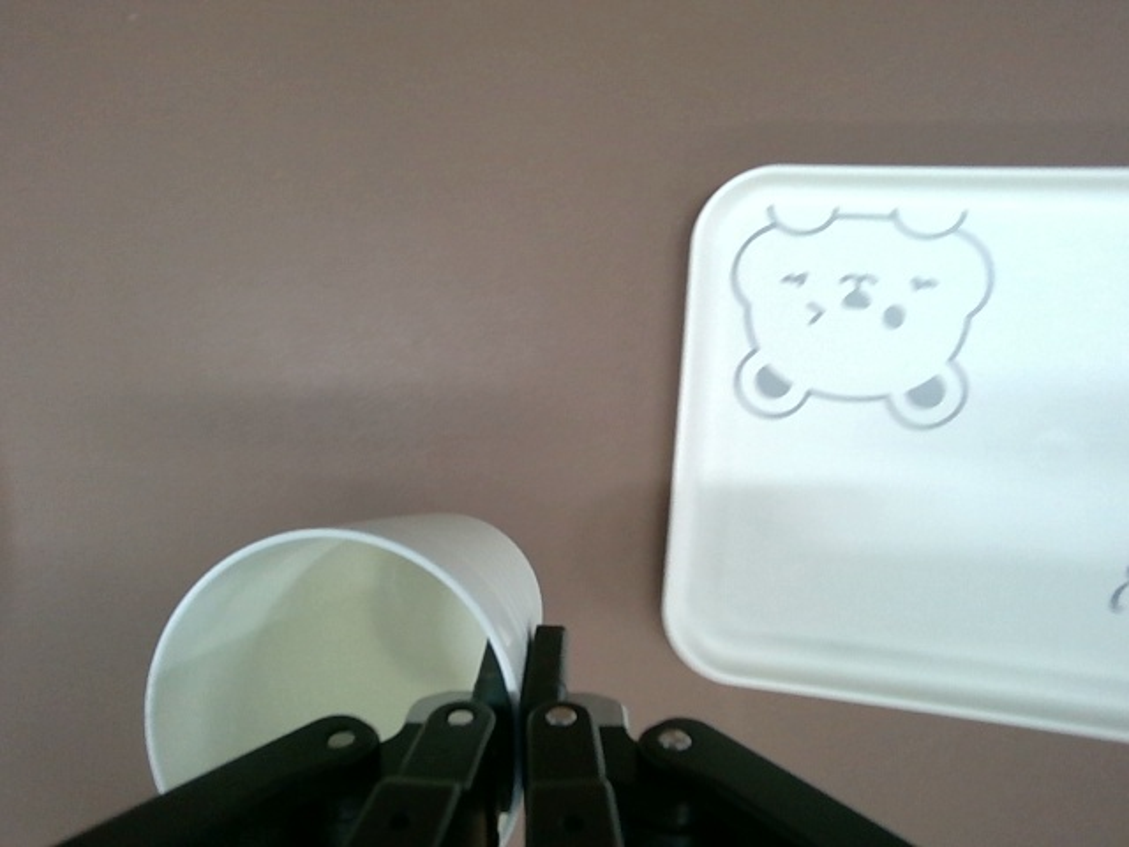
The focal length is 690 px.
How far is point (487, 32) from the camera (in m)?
0.313
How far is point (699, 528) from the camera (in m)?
0.305
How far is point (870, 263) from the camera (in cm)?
28.4
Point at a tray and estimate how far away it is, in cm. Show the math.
Position in the image: (900, 493)
Edge pixels: (895, 707), (902, 169)
Span in pixels = sqrt((902 - 895)**2 + (707 - 169)**2) = 538 px
True span ~ 22.4 cm
Distance from the camera = focal length * true span / span in pixels = 690 * 22.4 / 538 = 28.7 cm
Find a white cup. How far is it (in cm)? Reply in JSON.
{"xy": [366, 618], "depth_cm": 20.2}
